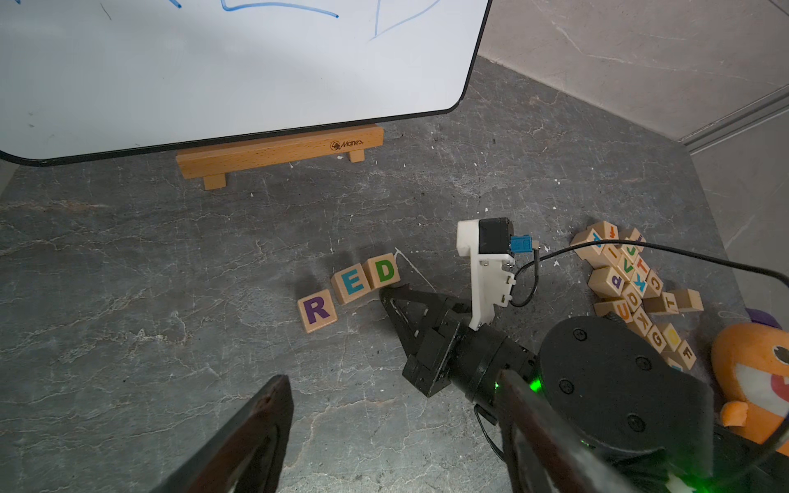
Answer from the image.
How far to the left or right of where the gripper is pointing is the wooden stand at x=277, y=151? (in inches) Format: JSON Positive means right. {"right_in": -4.2}
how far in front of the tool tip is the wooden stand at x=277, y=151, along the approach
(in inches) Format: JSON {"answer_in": 7.9}
